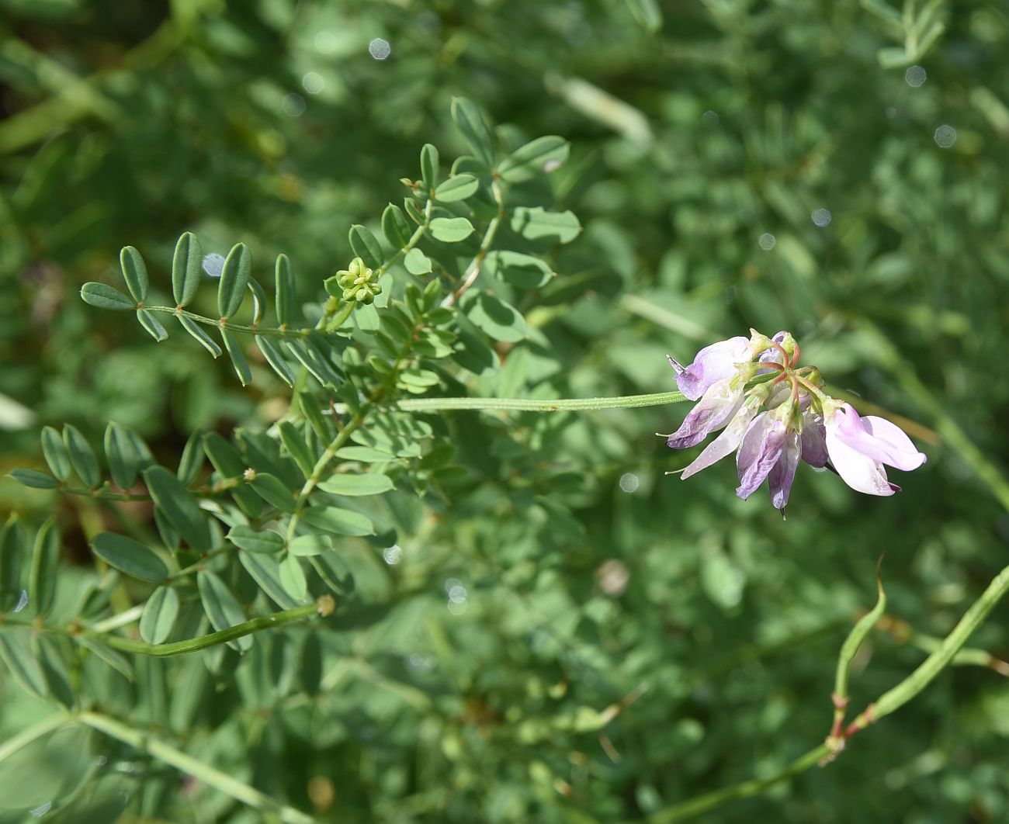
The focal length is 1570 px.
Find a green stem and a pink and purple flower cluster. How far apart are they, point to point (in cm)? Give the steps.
Green stem: at (537, 403), depth ~ 21.1 cm
Pink and purple flower cluster: at (781, 420), depth ~ 20.7 cm
Offset across the image ~ 3.2 cm
Depth offset = 21.1 - 20.7 = 0.4 cm
Distance = sqrt(offset across the image**2 + depth offset**2) = sqrt(3.2**2 + 0.4**2) = 3.2 cm
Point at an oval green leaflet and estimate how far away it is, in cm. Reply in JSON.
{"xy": [130, 557], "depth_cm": 24.0}
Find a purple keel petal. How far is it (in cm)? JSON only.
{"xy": [725, 440], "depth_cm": 20.9}
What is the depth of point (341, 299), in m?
0.220
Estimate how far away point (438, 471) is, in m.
0.240
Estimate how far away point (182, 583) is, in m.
0.242
